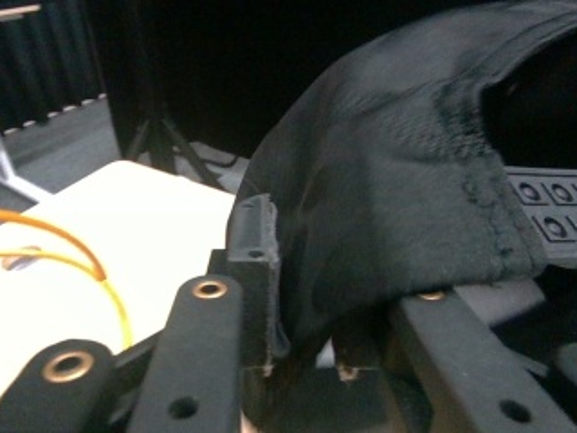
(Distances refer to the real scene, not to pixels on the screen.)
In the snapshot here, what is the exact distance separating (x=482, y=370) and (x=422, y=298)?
0.059 ft

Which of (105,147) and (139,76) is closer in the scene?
(139,76)

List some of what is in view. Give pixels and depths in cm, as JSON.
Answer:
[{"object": "black cloth", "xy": [379, 197], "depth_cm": 8.5}]

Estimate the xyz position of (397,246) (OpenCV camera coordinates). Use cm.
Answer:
(2.1, 0.6, 7.8)

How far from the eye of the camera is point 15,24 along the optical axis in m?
1.88

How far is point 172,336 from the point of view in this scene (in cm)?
6.1

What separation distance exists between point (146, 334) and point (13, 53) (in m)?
2.23

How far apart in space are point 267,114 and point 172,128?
0.40m

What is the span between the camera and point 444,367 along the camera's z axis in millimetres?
57

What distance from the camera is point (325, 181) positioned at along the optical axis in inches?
3.83

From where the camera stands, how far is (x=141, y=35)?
1325 millimetres

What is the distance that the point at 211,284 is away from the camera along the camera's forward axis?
0.248 ft

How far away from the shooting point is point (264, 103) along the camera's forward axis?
1519 mm

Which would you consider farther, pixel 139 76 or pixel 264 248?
pixel 139 76

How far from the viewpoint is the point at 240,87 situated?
151.8 centimetres

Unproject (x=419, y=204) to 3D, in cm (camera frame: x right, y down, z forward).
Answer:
(2.7, -0.2, 8.3)

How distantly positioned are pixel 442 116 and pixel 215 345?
0.236ft

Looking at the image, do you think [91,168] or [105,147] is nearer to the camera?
[91,168]
